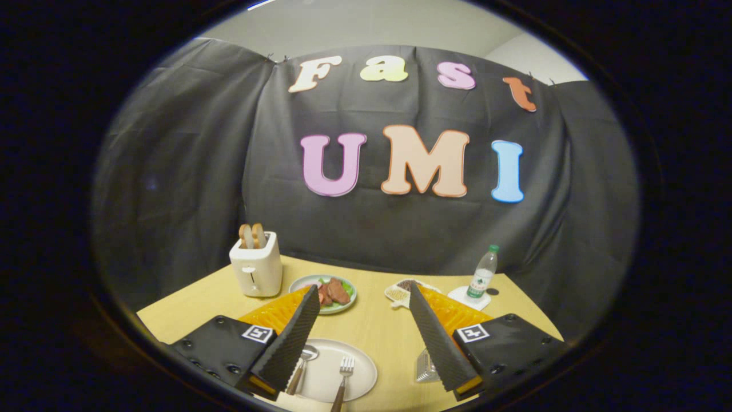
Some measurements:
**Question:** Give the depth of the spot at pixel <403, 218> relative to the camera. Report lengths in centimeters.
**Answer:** 76.1

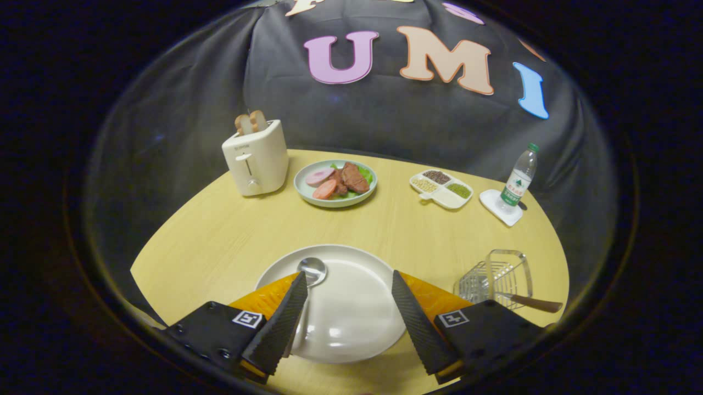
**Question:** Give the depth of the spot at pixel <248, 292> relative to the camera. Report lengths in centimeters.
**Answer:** 21.4

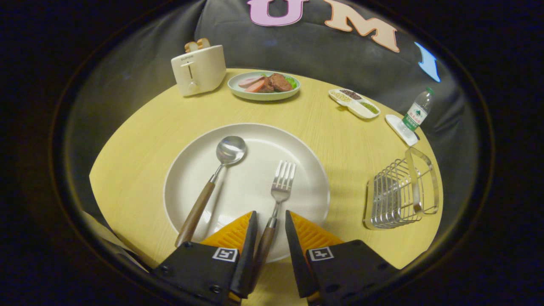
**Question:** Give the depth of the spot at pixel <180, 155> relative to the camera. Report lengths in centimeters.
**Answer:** 17.2

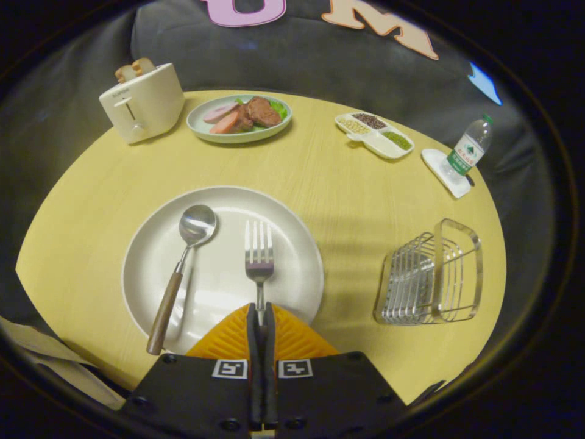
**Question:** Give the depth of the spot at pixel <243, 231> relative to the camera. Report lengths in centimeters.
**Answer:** 22.4

